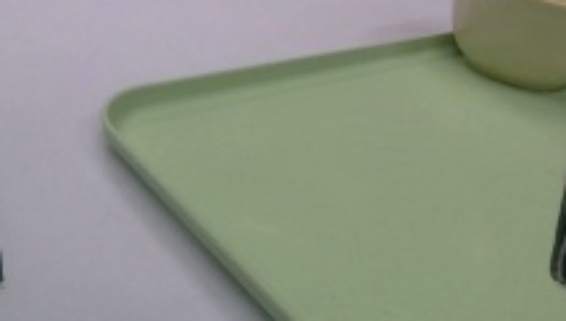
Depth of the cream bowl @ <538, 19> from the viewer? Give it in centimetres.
Maybe 35.8 centimetres.
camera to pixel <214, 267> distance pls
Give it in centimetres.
It's 20.7 centimetres away.
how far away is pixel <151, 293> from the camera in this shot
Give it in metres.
Looks like 0.190 metres.
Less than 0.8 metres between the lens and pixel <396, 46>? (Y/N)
Y.
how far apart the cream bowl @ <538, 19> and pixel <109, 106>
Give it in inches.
Around 10.2 inches, point to point.
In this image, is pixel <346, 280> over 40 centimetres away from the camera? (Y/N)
N.
